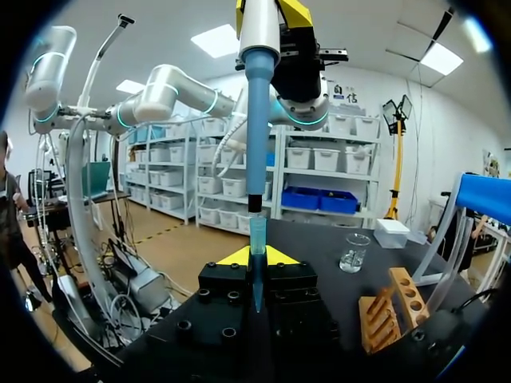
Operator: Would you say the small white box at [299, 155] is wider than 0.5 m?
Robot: no
